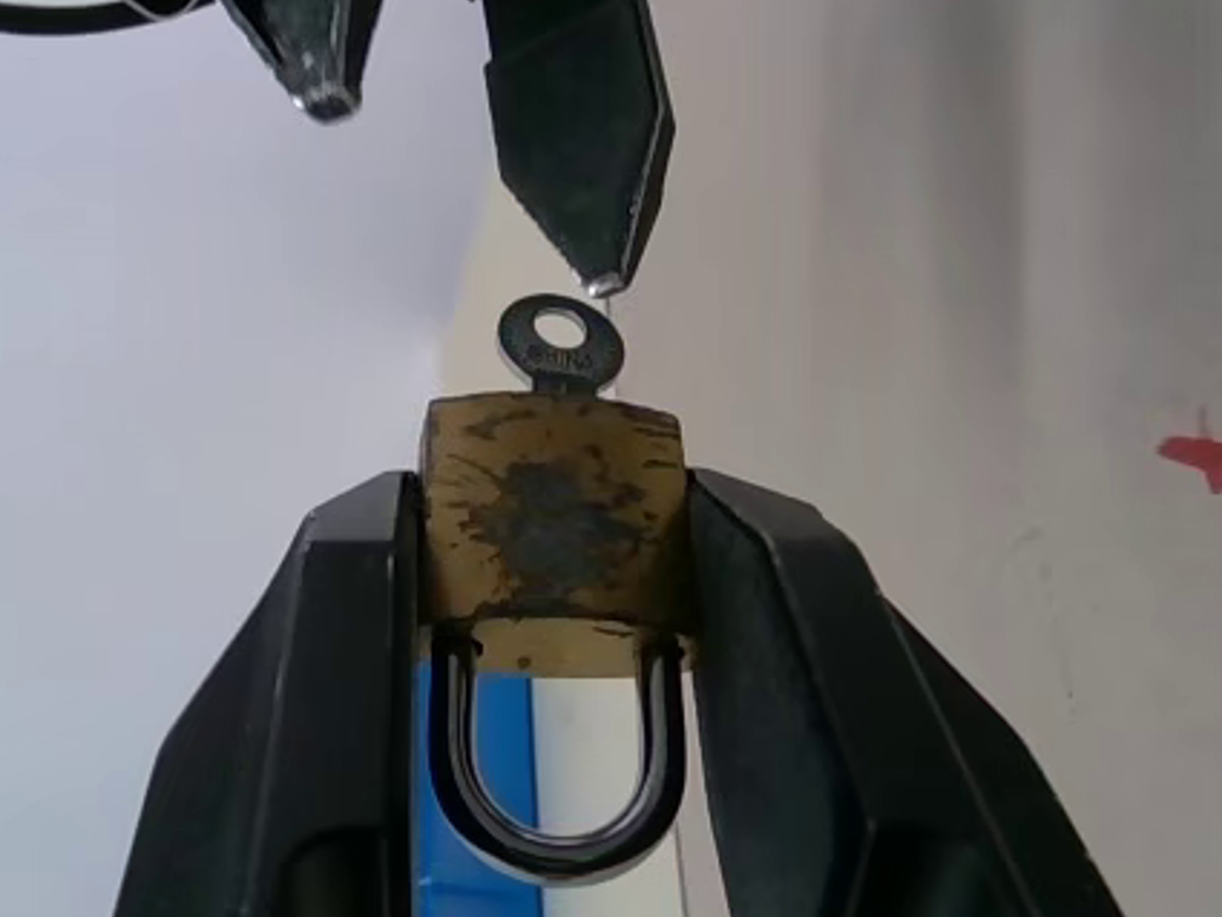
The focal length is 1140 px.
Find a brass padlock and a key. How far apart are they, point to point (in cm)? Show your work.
Brass padlock: at (553, 515), depth ~ 9.3 cm
Key: at (564, 340), depth ~ 11.8 cm
Offset across the image ~ 1.7 cm
Depth offset = 11.8 - 9.3 = 2.5 cm
Straight-line distance = sqrt(offset across the image**2 + depth offset**2) = sqrt(1.7**2 + 2.5**2) = 3.0 cm
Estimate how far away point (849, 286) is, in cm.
23.9
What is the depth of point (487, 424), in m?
0.099
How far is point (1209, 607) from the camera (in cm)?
13.9
